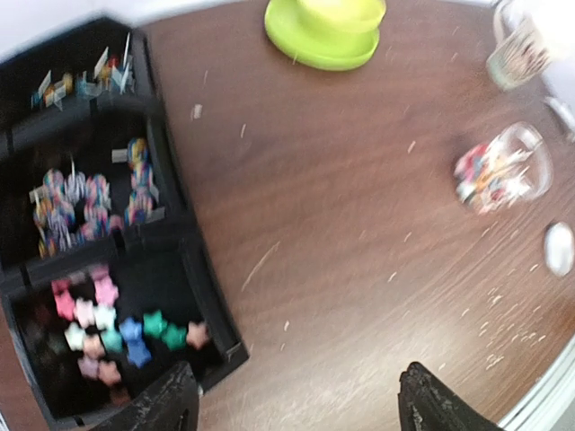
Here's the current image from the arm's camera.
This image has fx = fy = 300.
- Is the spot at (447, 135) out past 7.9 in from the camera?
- Yes
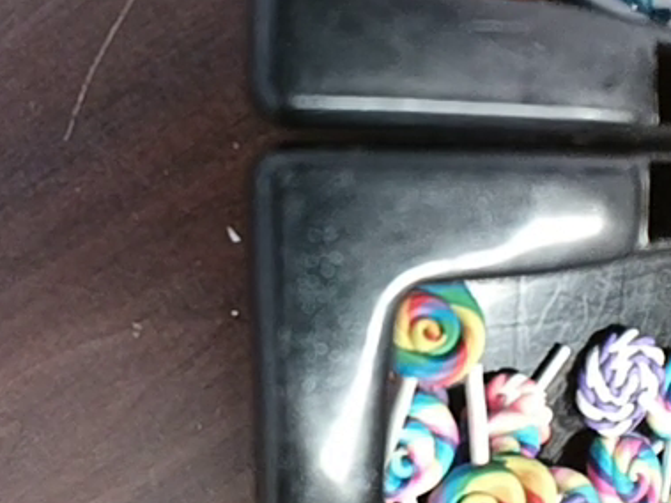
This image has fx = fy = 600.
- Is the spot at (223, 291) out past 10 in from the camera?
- No
